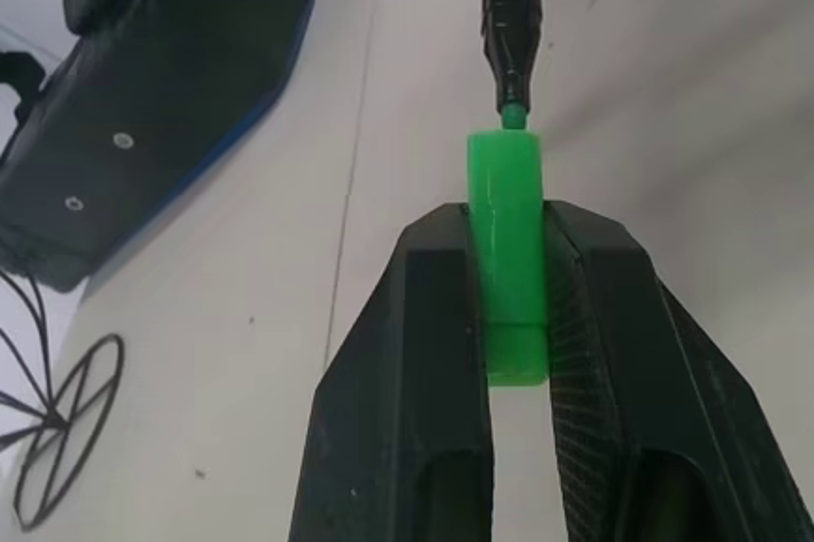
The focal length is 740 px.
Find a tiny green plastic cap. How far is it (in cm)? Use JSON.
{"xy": [503, 156], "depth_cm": 9.6}
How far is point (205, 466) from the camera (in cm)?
32.0
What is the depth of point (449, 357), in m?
0.067
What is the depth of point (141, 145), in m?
0.536
